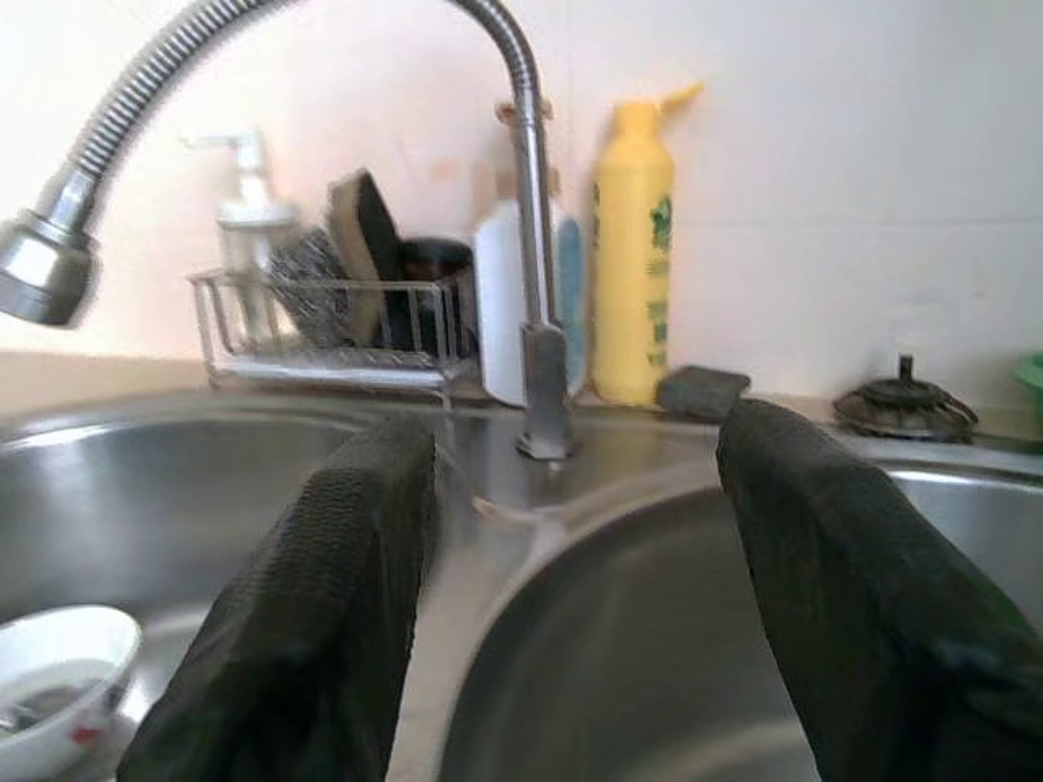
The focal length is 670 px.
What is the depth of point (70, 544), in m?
0.45
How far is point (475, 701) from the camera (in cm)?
22.5
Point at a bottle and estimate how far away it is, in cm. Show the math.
Position in the image: (636, 166)
Edge pixels: (614, 403), (652, 104)
Apparent size = sqrt((652 - 614)^2 + (403 - 104)^2) = 301 px
Actual size: about 18.6 cm
Depth = focal length * actual size / apparent size = 670 * 18.6 / 301 = 41.4 cm
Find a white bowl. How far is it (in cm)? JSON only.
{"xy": [77, 644], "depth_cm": 42.5}
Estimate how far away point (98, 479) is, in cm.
45.7
